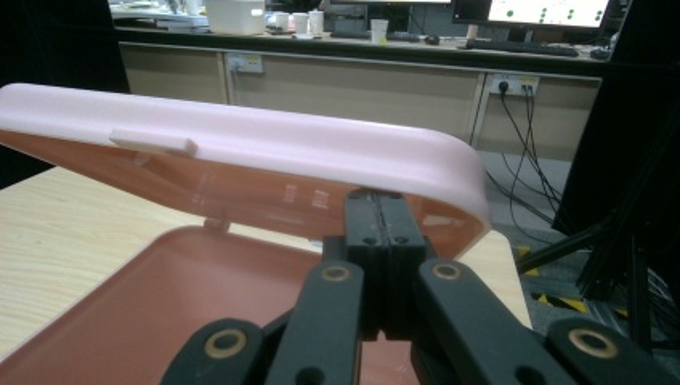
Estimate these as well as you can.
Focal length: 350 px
Judging by eye, the surface at (473, 138) is 1.5 m from the camera.
Of the surface at (563, 148) and the surface at (602, 222), the one sitting further away is the surface at (563, 148).
For the surface at (631, 228) versus the surface at (512, 225), closer to the camera is the surface at (631, 228).
